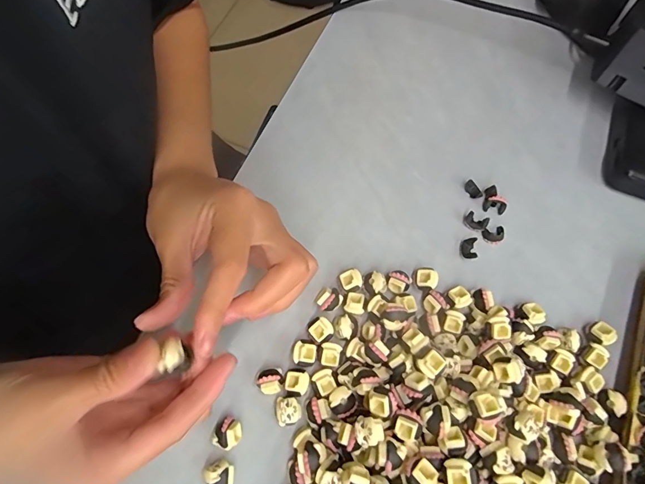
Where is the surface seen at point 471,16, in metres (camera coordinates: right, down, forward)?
(0.142, -0.214, 0.375)

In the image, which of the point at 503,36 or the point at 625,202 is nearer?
the point at 625,202

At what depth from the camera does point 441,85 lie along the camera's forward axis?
34.7cm

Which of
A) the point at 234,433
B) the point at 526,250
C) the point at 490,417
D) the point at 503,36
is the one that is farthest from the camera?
the point at 503,36

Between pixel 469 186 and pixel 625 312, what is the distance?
0.454 feet

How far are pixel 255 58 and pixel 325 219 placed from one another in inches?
13.51

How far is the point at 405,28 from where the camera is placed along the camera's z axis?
0.37 meters

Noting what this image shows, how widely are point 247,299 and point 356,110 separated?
0.20 meters

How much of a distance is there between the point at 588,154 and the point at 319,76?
0.23 meters

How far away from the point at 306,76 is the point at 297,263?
20.4cm

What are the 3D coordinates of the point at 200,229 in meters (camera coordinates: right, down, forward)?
(-0.067, -0.007, 0.224)

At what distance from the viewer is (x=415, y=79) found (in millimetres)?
347

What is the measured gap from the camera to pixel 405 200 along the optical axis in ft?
1.01

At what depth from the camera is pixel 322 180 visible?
1.033ft

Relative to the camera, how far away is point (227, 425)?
237 mm

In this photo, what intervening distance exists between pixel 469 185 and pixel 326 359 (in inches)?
6.72

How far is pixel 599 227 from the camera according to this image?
0.31 m

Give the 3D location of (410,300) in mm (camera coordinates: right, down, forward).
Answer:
(59, 39, 271)

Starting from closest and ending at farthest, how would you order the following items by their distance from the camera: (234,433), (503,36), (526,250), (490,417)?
(490,417) → (234,433) → (526,250) → (503,36)

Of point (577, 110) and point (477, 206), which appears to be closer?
point (477, 206)

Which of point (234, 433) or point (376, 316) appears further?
point (376, 316)

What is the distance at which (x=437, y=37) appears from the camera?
1.208ft

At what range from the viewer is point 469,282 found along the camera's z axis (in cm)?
28.6
